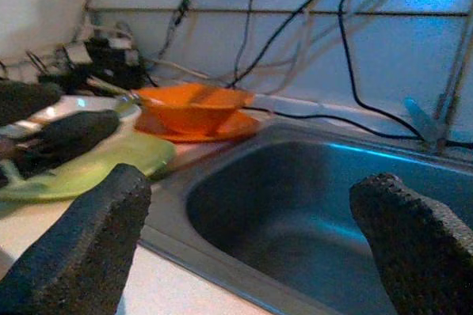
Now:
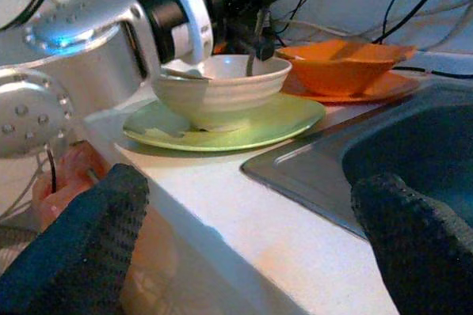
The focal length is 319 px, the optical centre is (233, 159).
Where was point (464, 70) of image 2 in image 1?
[296, 111]
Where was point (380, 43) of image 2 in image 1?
[233, 86]
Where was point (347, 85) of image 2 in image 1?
[202, 125]
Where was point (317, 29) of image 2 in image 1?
[181, 70]
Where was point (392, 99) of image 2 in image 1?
[239, 137]
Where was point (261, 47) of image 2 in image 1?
moved
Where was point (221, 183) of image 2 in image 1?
hidden
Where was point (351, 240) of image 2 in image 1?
[179, 269]
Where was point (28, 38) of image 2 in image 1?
out of view
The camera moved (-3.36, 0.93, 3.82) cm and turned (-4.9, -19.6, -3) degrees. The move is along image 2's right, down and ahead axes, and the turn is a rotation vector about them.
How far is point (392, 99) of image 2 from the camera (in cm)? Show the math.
In image 1: (239, 137)
Lens distortion: small
Without the rotation = (239, 137) rotated by (4.9, 19.6, 3) degrees = (356, 110)
Parallax in x = 356 - 392 = -36 px
Pixels from centre = 356 - 233 = 123 px
Depth = (focal length * move right - pixels from centre * move ahead) / parallax = (319 * (-3.36) - 123 * 3.82) / (-36) = (-1071.84 - 469.86) / (-36) = -1541.7 / (-36) = 42.8 cm
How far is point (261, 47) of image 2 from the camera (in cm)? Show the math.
In image 1: it moved, so can't triangulate
Estimated depth ~ 23.0 cm
